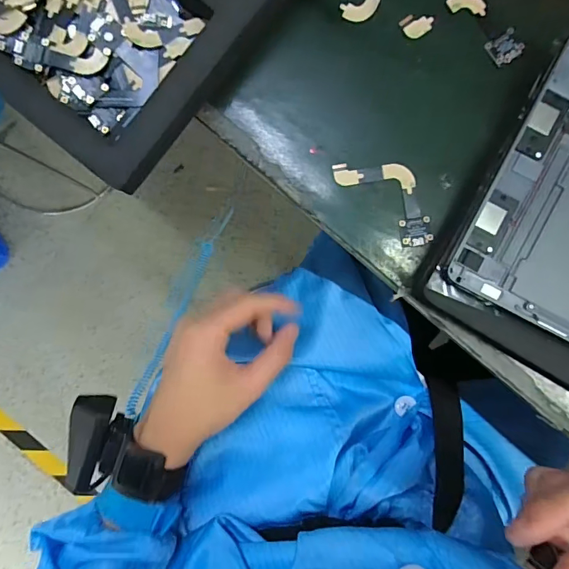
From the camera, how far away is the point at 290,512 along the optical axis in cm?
32.6

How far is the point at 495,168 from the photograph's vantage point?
0.26 meters

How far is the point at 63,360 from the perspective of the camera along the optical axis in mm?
1007

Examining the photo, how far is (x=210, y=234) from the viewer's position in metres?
1.02

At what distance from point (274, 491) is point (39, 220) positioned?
0.92 m

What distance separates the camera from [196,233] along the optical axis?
102.8cm

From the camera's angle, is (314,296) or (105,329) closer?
(314,296)

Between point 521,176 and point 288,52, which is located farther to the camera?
point 288,52

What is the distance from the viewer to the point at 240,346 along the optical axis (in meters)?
0.36

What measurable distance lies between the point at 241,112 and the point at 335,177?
78mm

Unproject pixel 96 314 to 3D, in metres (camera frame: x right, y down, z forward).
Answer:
(-0.443, 0.070, 1.018)

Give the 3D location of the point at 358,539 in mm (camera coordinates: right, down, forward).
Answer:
(50, 172, 292)

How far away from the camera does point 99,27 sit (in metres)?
0.27

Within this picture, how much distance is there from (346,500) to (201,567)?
11.7 cm

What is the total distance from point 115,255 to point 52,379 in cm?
32.1

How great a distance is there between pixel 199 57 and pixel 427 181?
0.17 metres

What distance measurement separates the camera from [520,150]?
0.26 metres

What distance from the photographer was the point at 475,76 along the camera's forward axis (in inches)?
11.48

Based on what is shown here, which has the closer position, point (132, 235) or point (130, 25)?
point (130, 25)

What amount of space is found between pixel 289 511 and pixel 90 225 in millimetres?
872

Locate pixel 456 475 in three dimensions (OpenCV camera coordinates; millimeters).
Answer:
(150, 166, 377)

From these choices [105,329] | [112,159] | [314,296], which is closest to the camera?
[112,159]

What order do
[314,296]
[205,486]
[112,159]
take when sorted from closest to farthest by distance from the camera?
1. [112,159]
2. [205,486]
3. [314,296]
